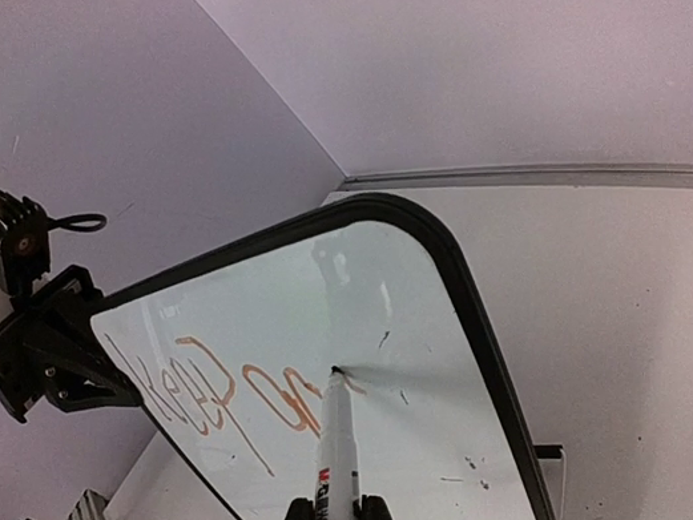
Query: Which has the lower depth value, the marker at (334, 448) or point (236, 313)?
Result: The marker at (334, 448).
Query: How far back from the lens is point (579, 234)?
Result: ~43.3 cm.
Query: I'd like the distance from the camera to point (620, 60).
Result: ~38.6 cm.
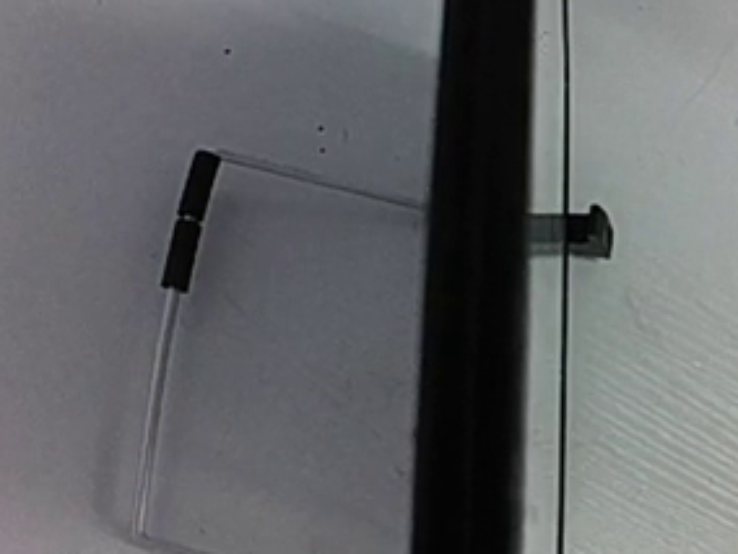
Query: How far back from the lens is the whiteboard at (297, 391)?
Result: ~33.1 cm.
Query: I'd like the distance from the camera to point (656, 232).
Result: ~37.8 cm.
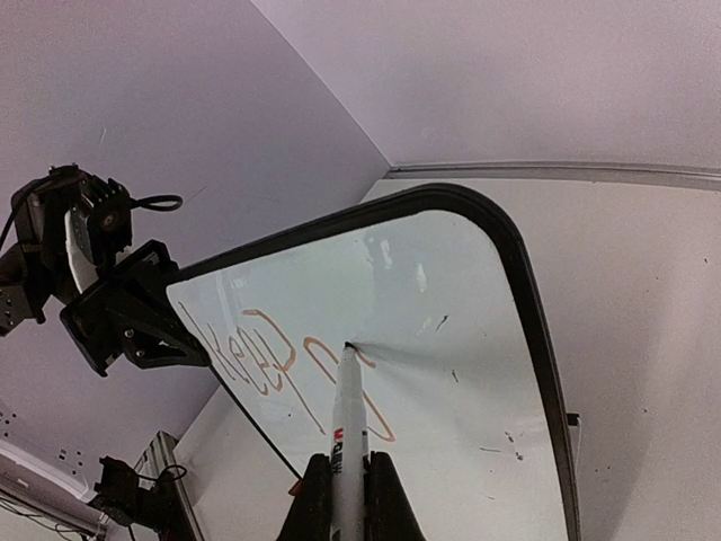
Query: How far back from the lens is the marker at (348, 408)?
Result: ~10.9 cm.
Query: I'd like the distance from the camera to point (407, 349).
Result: ~13.2 cm.
